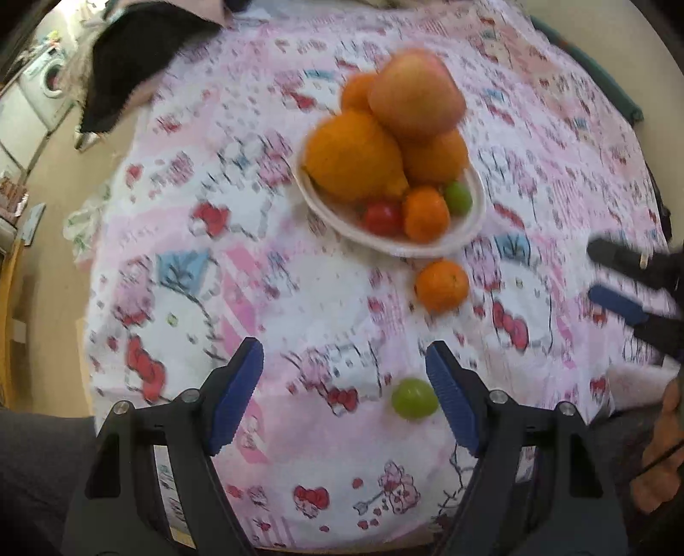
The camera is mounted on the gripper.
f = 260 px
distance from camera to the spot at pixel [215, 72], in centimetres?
Approx. 29.3 cm

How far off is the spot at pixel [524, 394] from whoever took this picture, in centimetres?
Approx. 18.4 cm

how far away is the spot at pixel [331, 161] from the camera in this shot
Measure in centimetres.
Approx. 19.2 cm

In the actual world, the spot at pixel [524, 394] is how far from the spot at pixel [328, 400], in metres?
Approx. 0.181 m

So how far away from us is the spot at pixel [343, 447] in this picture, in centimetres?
Approx. 16.1 cm

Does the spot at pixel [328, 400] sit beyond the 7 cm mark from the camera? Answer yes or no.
Yes

